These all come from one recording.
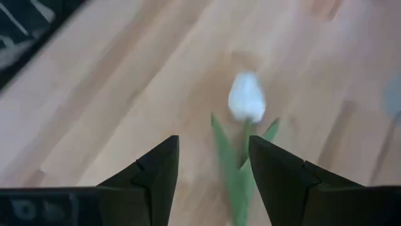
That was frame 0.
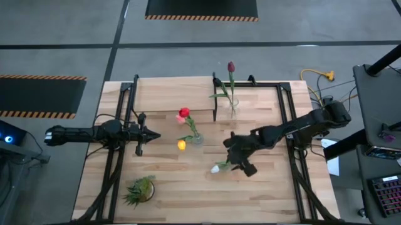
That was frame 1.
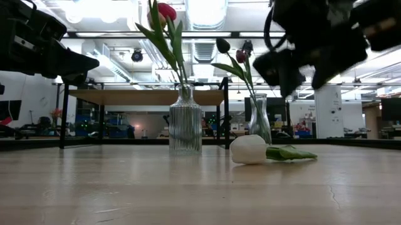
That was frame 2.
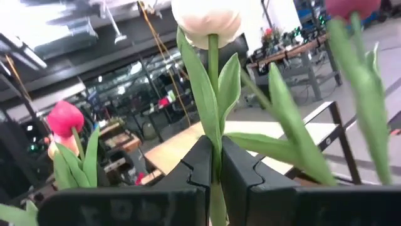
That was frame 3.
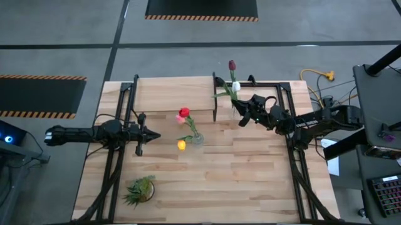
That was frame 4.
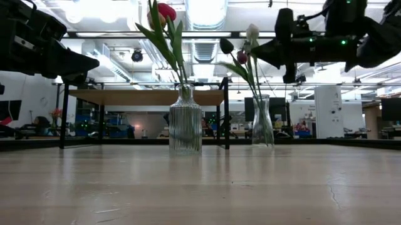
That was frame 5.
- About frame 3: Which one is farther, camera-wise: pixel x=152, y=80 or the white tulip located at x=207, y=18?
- Pixel x=152, y=80.
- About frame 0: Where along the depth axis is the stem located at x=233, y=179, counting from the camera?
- 184 mm, roughly.
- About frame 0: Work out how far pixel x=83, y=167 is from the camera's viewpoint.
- About 198 mm.
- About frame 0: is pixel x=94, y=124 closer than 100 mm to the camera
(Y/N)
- N
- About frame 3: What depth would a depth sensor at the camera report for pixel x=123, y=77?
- Its depth is about 4385 mm.
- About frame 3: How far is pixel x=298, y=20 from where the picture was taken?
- Approximately 4115 mm.
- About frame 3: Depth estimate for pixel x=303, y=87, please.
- Estimated at 3549 mm.
